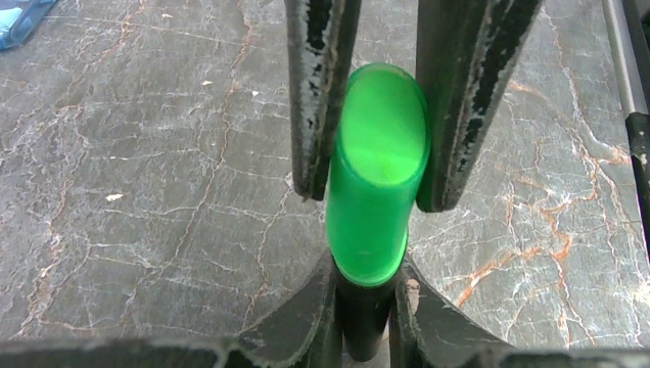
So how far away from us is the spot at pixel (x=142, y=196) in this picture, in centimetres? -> 18.5 centimetres
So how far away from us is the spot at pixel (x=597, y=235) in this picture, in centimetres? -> 18.3 centimetres
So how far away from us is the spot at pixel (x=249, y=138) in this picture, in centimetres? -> 20.5 centimetres
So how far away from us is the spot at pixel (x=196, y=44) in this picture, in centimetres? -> 24.1 centimetres
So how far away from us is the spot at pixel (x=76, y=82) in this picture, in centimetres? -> 22.0 centimetres
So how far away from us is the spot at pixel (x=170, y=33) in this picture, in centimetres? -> 24.5 centimetres
